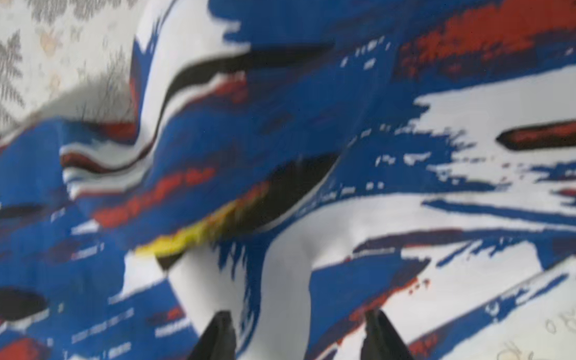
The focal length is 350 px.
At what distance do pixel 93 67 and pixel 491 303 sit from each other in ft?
0.899

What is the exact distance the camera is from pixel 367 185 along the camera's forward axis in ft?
0.605

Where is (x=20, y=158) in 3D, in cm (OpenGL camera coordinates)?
(-15.9, 1.3, -21.3)

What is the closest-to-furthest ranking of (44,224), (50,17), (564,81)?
(564,81) < (44,224) < (50,17)

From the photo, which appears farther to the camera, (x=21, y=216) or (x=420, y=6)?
(x=21, y=216)

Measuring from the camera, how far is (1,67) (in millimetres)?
271

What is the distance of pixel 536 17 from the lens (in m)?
0.146

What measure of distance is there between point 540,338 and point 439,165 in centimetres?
8.6

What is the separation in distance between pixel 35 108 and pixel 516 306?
0.328 m

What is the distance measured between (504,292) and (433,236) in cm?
3.9

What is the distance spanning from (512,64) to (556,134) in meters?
0.035

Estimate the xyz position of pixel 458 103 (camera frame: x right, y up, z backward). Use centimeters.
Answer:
(8.3, 3.5, -16.4)

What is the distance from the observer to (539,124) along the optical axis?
15.4 cm

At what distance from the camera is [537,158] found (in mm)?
156

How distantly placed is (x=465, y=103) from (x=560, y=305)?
0.096 metres

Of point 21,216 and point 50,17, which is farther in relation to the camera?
point 50,17

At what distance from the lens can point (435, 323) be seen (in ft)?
0.612

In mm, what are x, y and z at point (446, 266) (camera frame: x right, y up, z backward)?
(80, -39, -180)

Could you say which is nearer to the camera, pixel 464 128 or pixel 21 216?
pixel 464 128

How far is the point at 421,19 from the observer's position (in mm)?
161

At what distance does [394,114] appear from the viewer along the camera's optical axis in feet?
0.567

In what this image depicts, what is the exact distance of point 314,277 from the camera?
0.202m

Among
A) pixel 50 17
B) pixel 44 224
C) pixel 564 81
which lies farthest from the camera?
pixel 50 17
